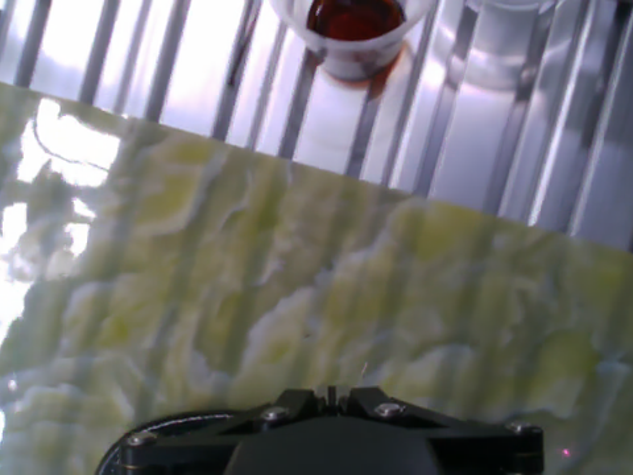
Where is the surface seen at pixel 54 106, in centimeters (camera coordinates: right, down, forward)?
(-14.9, -7.5, 34.9)

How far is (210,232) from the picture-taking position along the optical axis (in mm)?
340

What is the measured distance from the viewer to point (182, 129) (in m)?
0.342

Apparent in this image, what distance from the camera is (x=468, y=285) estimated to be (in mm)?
326

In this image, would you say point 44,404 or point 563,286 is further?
point 44,404

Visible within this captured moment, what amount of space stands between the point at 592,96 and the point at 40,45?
1.026 ft

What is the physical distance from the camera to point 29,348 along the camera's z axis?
0.352 m

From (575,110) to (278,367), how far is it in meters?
0.217

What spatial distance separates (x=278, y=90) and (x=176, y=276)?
0.120 m

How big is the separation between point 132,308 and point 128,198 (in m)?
0.062

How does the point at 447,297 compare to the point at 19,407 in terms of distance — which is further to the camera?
the point at 19,407

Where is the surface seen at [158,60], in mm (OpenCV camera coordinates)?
(-90, -101, 345)

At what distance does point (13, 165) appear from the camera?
0.351 m

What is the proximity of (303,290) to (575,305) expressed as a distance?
149 millimetres

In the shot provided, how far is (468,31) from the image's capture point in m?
0.327

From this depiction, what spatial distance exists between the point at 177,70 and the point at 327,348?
179mm

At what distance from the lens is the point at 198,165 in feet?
1.119

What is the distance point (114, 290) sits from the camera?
34.6 cm

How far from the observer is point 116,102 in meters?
0.347

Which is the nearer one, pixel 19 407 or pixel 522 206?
pixel 522 206

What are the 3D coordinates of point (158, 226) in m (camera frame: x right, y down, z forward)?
(-0.089, -0.006, 0.343)
